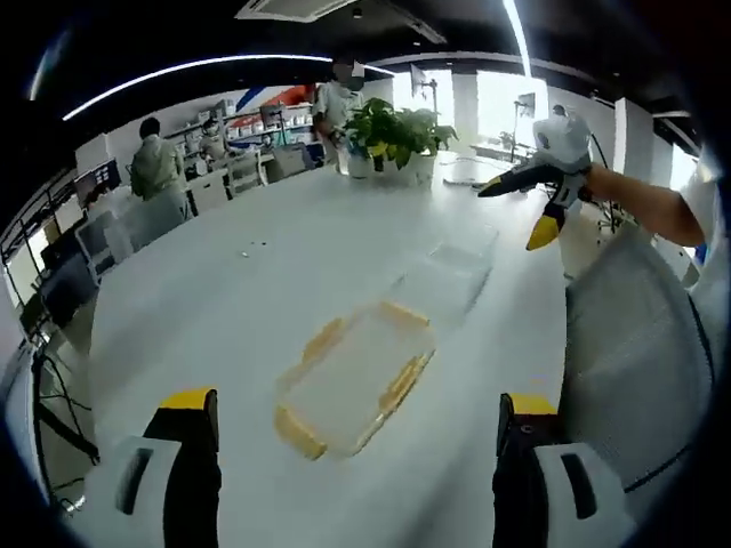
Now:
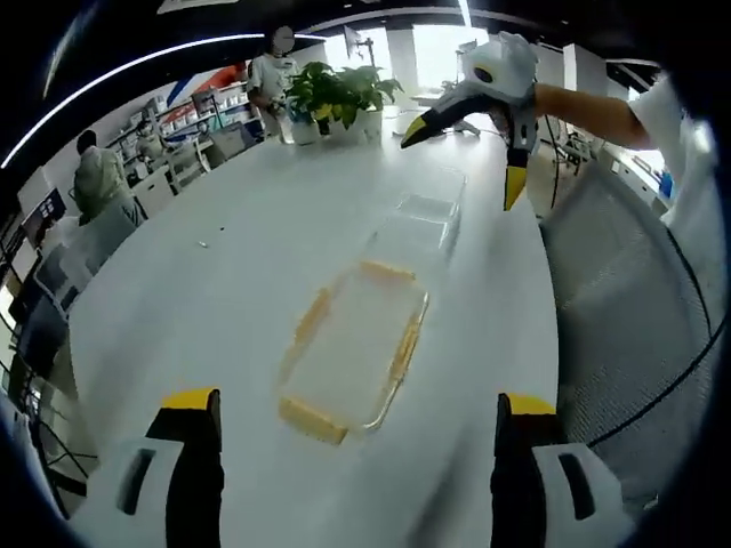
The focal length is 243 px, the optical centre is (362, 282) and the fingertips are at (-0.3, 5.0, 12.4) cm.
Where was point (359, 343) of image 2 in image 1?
[359, 373]
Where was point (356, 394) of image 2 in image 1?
[345, 418]
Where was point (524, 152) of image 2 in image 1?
[561, 208]
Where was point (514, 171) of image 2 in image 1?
[544, 220]
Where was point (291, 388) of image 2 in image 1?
[289, 400]
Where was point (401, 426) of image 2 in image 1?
[378, 456]
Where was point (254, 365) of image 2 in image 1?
[260, 373]
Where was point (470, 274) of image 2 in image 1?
[484, 331]
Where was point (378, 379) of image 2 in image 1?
[367, 410]
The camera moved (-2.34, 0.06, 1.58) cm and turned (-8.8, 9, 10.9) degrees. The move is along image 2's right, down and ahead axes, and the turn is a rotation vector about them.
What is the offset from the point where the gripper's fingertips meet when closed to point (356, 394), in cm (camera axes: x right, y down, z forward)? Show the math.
In image 1: (345, 418)
Lens distortion: noticeable, but triangulation still works here
With the camera's turn undone = (345, 418) rotated by (8.8, -9, -10.9) degrees = (330, 378)
Parallax in x = 330 − 356 = -26 px
Pixels from centre = 330 − 362 = -32 px
Depth = (focal length × move right − pixels from centre × move ahead) ÷ parallax = (243 × (-2.34) − (-32) × 1.58) ÷ (-26) = (-568.62 − (-50.56)) ÷ (-26) = -518.06 ÷ (-26) = 19.9 cm
Right of the camera ≈ -0.5 cm
Down from the camera ≈ 9.9 cm
From the fingertips = (right, down, depth) − fingertips = (-0.5, 9.9, 19.9) − (-0.3, 5.0, 12.4) = (-0.2, 4.9, 7.5) cm
Is that point where the fingertips would close? no
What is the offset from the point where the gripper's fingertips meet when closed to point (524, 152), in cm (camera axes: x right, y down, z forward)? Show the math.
In image 1: (561, 208)
Lens distortion: too large to triangulate
Depth by eye ≈ 18.3 cm
Right of the camera ≈ 17.0 cm
Down from the camera ≈ -13.6 cm
From the fingertips = (right, down, depth) − fingertips = (17.0, -13.6, 18.3) − (-0.3, 5.0, 12.4) = (17.3, -18.6, 5.9) cm
Is that point where the fingertips would close? no
